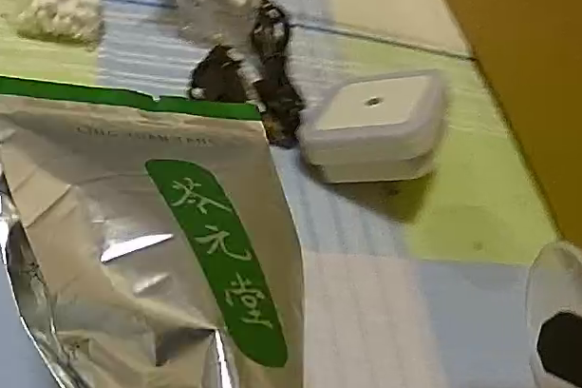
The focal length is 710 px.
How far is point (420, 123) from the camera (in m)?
0.30
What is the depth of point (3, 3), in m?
0.37
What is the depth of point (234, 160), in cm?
17.2
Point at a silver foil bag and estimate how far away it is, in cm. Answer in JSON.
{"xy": [148, 239], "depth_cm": 14.5}
